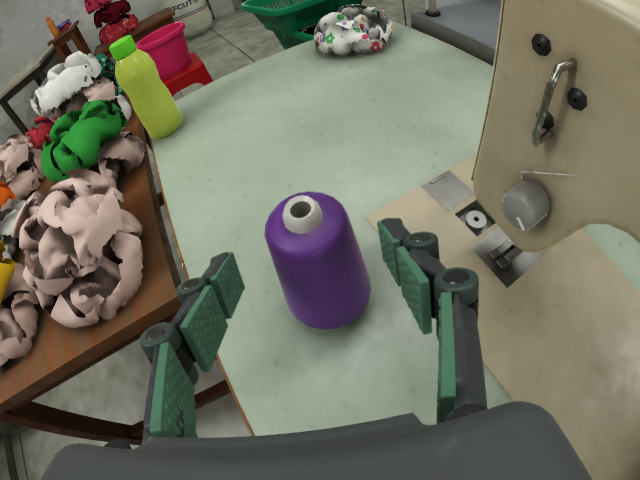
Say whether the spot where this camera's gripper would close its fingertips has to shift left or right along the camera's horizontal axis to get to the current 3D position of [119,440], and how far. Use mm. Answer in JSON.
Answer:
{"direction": "left", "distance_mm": 37}

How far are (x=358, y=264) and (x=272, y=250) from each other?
0.196 ft

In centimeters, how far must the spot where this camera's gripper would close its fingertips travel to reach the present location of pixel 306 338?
11.1

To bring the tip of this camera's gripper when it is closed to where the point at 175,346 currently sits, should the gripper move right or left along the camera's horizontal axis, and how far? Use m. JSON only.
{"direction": "left", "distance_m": 0.048}

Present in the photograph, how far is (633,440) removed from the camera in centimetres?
14.8

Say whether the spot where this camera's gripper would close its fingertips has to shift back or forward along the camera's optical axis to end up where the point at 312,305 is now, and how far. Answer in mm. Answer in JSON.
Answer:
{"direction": "forward", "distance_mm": 46}

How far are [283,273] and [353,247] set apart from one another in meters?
0.045

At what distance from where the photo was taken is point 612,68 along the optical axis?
0.261 ft

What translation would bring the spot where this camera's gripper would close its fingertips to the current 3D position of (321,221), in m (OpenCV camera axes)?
(0.007, -0.025, 0.013)

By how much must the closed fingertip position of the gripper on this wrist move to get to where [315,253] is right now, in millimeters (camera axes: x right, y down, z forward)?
(4, -8, 7)

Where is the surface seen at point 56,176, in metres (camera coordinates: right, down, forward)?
(-0.452, -0.109, 0.436)

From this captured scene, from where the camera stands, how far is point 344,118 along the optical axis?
0.408 m

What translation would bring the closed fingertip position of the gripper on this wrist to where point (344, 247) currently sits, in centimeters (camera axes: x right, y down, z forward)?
(2.0, -1.1, 1.7)

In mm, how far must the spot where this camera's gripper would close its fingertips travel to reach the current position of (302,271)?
16

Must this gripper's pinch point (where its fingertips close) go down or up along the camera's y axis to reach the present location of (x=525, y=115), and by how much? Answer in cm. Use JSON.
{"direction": "up", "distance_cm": 7.8}

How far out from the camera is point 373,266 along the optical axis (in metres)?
0.286

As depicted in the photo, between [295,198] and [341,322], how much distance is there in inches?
4.13

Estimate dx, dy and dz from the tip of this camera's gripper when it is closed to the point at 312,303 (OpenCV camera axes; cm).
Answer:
(0.1, 2.6, 4.4)

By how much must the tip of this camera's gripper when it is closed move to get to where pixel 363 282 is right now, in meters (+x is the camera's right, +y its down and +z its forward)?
(0.037, 0.015, 0.061)

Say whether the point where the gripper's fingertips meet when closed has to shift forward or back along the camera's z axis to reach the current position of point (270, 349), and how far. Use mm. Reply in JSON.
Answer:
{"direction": "forward", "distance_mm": 90}
